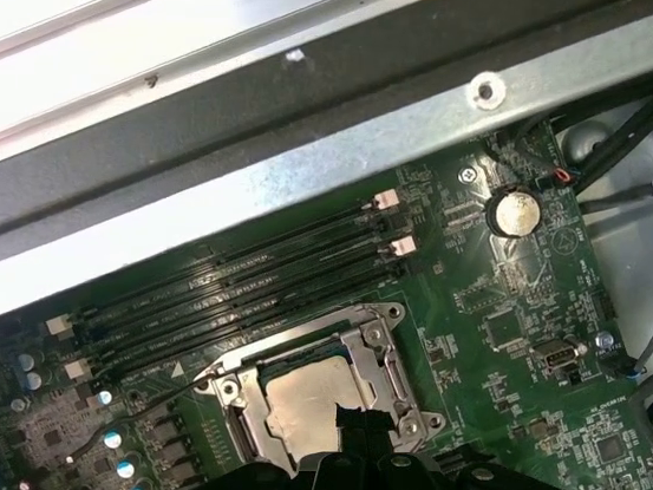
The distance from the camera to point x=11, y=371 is 22 cm.
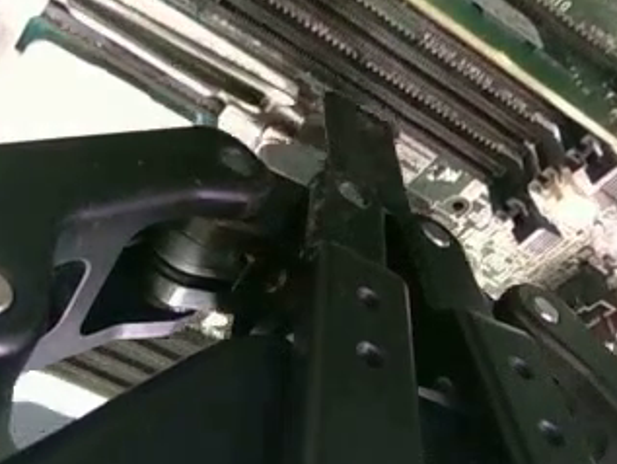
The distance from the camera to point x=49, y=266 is 8 cm.
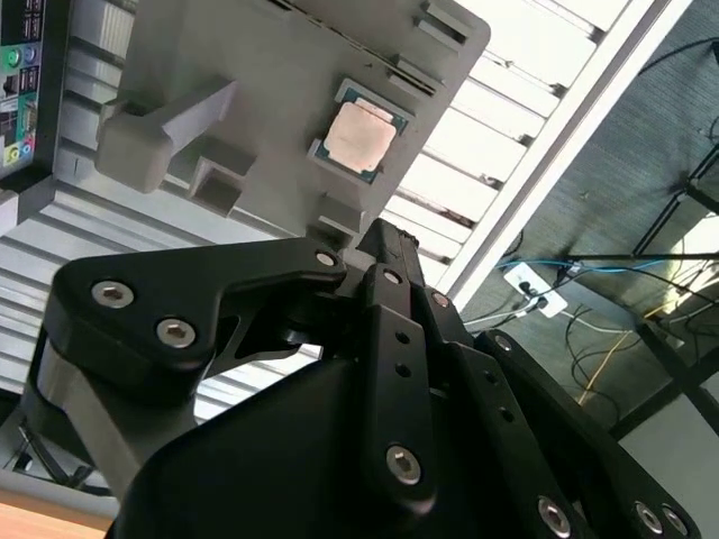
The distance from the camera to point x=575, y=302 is 140 cm.
